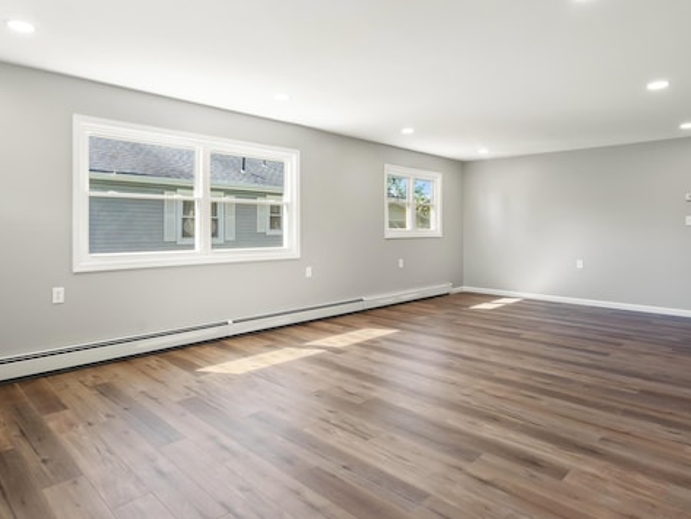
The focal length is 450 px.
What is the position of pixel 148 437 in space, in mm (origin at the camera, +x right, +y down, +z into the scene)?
(-1107, 998, 2446)

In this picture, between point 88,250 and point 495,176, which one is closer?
point 88,250

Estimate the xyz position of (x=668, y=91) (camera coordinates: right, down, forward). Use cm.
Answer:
(291, -152, 426)

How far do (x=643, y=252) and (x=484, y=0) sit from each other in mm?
5503

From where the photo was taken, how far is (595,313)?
643cm

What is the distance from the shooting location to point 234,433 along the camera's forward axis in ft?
8.29

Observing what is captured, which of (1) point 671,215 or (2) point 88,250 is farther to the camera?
(1) point 671,215

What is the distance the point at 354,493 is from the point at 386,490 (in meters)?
0.15

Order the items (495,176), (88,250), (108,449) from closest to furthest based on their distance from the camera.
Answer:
(108,449) < (88,250) < (495,176)

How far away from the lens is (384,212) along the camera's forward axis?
6.74 metres

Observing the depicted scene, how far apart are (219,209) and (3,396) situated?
2.53 m

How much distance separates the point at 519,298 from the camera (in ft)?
25.2

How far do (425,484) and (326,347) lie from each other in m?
2.46

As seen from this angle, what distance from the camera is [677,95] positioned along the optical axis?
173 inches

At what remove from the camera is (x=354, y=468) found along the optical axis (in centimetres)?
218

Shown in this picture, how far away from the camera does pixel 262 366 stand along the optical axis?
378 cm

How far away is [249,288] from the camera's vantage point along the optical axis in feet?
16.3

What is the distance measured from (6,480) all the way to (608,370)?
165 inches

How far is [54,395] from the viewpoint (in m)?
3.04

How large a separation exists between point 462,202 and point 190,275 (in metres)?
5.61

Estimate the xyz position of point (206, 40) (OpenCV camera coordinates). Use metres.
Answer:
(-0.94, -1.48, 3.00)

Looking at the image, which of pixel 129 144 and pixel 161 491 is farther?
pixel 129 144

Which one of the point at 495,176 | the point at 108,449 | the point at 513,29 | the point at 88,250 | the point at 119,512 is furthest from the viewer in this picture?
the point at 495,176
